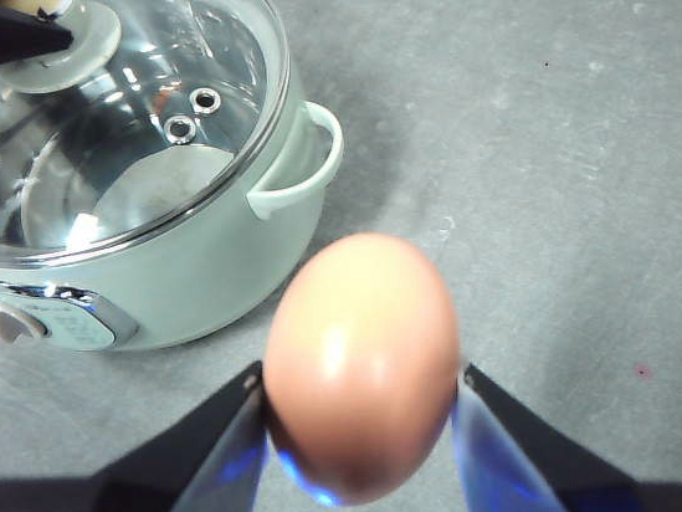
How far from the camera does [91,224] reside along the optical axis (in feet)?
1.36

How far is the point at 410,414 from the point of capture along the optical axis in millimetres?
102

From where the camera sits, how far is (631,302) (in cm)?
37.0

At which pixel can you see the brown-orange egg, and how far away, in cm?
(362, 361), 10.2 cm

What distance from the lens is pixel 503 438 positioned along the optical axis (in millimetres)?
94

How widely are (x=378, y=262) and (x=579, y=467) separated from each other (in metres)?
0.05

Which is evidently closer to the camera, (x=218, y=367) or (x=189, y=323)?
(x=189, y=323)

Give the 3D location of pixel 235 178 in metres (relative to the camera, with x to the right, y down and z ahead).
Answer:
(-0.055, -0.040, 0.293)

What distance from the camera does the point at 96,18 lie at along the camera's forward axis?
30.9cm

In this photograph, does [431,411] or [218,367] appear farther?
[218,367]

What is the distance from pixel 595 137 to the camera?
439mm

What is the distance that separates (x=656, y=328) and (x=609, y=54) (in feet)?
0.83

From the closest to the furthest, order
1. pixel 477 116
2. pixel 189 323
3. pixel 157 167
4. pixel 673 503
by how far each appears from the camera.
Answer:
pixel 673 503
pixel 189 323
pixel 157 167
pixel 477 116

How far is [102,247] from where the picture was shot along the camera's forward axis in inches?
10.94

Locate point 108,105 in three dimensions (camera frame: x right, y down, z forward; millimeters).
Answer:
(-172, -112, 426)

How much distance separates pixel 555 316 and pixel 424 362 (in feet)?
0.98

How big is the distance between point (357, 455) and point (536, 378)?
28.4 centimetres

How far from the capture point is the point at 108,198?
0.43m
